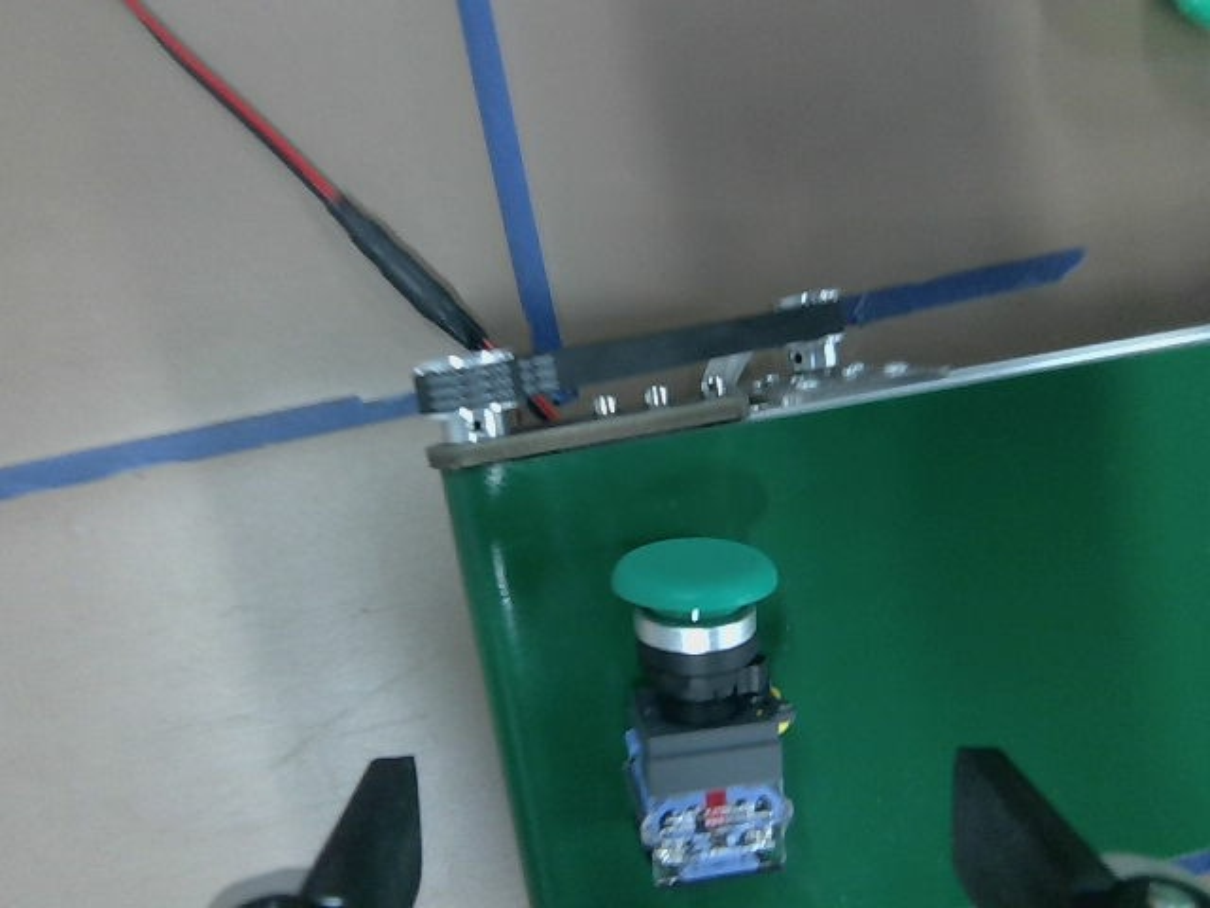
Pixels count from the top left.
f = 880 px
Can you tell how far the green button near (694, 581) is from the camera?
8.2 in
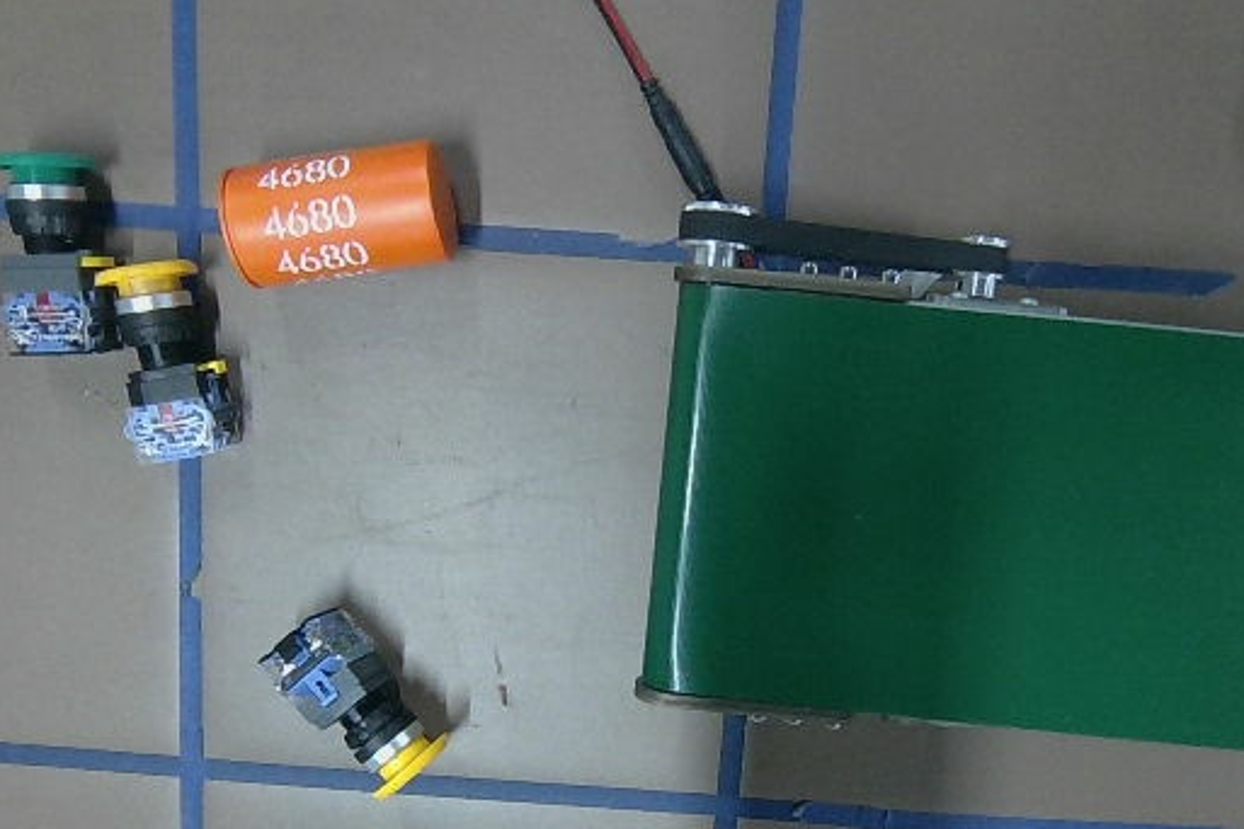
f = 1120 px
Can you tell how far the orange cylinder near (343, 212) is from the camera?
16.4 in
